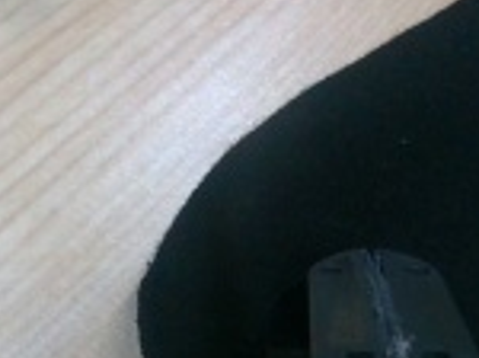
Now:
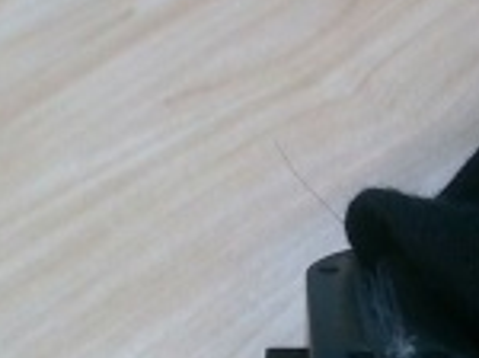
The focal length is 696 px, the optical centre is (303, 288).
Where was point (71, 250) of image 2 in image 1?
out of view
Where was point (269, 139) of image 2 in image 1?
out of view
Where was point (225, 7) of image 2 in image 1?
out of view
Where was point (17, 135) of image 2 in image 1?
out of view
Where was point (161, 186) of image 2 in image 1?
out of view
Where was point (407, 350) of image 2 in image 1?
on the gripper
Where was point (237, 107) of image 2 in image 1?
out of view
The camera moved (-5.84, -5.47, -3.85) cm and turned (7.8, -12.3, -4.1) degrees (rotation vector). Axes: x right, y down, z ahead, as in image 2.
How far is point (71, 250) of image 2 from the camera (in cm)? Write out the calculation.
In image 1: out of view, so can't triangulate
Estimated depth ≈ 22.2 cm
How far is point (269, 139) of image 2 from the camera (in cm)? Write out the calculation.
In image 1: out of view, so can't triangulate
Estimated depth ≈ 24.4 cm
